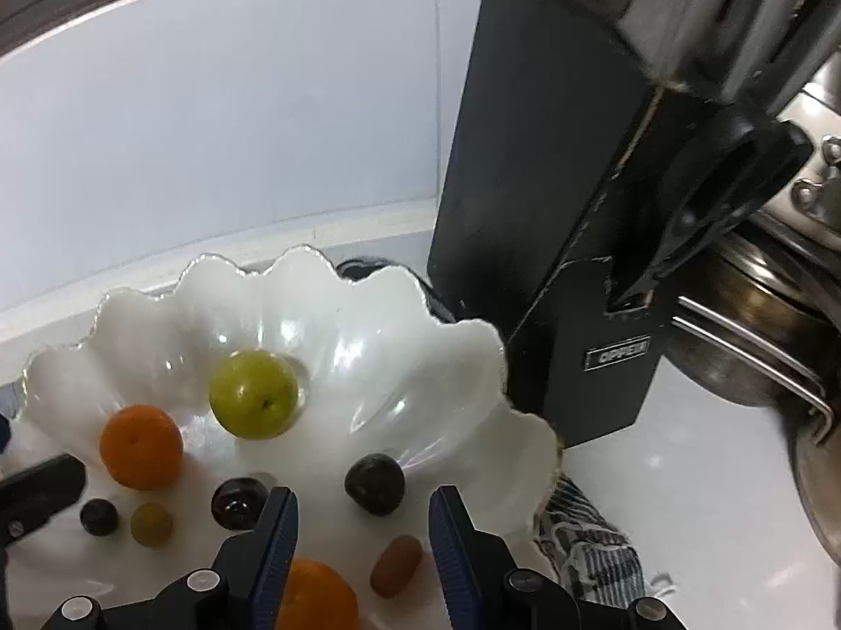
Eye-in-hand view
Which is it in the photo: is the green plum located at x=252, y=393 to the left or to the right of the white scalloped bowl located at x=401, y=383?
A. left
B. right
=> A. left
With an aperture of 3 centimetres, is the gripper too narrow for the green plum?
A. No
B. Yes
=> B. Yes
